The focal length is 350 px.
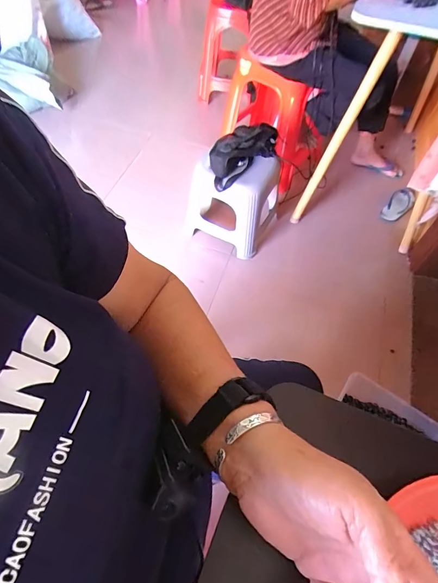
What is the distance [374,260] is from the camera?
60.70 inches

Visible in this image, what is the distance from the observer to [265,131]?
1208 millimetres

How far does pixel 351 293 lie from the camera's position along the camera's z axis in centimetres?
154.1

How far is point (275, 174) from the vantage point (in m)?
1.295

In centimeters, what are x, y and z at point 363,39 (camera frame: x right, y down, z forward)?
(50.8, -88.5, 121.4)

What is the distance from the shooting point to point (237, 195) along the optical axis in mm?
1178

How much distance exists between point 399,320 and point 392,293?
12.1cm

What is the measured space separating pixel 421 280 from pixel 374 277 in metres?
0.184

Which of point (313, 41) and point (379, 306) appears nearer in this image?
point (313, 41)

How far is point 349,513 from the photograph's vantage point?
18.4 cm

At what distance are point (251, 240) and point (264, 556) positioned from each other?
1.119m

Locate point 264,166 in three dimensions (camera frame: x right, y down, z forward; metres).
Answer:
(0.168, -0.456, 1.265)

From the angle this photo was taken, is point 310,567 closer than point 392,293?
Yes

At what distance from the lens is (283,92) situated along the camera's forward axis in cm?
136.3

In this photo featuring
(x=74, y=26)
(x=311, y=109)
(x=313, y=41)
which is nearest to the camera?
(x=313, y=41)

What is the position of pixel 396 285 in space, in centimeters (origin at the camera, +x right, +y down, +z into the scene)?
(75.6, -2.7, 147.0)

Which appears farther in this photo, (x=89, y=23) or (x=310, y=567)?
(x=89, y=23)

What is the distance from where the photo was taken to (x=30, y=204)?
0.189m

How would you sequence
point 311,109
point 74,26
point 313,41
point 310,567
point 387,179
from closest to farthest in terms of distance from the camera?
point 310,567 → point 313,41 → point 311,109 → point 387,179 → point 74,26

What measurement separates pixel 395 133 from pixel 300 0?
1181mm

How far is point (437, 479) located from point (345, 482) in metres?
0.139

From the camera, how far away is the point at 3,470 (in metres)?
0.167

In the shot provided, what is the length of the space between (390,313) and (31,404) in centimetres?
151.4
